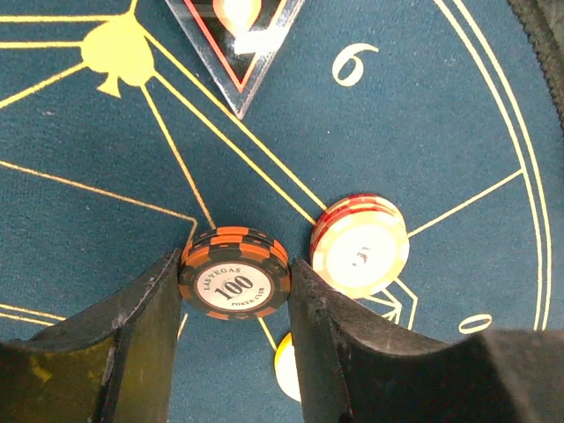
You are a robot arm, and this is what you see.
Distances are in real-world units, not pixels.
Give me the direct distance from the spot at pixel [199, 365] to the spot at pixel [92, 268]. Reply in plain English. Just about 0.066 m.
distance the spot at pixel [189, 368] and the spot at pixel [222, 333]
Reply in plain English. roughly 0.024 m
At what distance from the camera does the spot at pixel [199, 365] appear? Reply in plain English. Looks like 0.168 m.
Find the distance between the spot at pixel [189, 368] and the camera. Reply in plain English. The depth is 0.168 m.
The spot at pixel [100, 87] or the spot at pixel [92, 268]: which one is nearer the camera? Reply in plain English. It looks like the spot at pixel [100, 87] is nearer.
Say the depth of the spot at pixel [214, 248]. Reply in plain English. That's 0.125 m.
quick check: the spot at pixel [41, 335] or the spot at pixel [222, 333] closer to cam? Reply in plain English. The spot at pixel [41, 335] sits closer.
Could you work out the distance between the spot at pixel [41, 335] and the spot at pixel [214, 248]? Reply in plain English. Looks like 0.062 m.
